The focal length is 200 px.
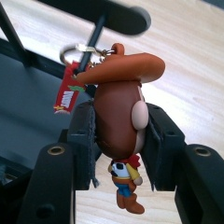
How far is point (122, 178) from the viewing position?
0.094 m

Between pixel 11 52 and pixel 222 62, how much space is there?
1.092 feet

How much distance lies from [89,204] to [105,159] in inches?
2.51

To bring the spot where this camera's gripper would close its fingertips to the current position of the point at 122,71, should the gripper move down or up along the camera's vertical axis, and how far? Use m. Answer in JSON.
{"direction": "up", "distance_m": 0.024}

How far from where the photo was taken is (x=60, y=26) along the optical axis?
1.021 ft

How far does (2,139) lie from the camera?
0.877 feet

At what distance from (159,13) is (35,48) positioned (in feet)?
0.686

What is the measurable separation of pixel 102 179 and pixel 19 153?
11.8 cm

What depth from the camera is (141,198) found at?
0.936 ft

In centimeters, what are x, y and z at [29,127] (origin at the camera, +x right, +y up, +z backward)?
(-11.5, -2.1, -27.5)

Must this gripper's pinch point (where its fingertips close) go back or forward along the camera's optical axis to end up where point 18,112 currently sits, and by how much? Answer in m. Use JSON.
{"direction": "forward", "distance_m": 0.163}

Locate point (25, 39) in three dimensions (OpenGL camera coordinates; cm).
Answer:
(-13.1, 11.0, -29.9)

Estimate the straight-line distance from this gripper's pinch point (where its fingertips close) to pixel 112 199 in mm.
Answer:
201

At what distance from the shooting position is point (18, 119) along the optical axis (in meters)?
0.275

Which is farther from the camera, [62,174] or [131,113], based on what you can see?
[131,113]

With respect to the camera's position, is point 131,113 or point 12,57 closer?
point 131,113

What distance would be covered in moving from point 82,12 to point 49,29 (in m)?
0.213

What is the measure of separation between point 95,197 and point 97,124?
8.34 inches

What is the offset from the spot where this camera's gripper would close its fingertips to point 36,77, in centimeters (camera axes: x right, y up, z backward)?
(-11.1, 5.6, -17.5)

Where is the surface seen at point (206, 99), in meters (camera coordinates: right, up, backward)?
(0.148, 0.020, -0.327)

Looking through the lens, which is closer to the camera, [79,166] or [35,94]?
[79,166]

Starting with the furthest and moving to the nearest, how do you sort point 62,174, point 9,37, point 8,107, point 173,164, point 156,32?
point 156,32 > point 8,107 > point 9,37 > point 173,164 > point 62,174

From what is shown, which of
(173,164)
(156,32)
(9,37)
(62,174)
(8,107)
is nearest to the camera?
(62,174)

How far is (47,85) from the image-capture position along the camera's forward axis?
0.945ft

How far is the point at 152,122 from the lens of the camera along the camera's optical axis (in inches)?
3.56

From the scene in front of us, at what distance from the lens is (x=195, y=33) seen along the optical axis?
0.346 m

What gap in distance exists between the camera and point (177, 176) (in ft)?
0.254
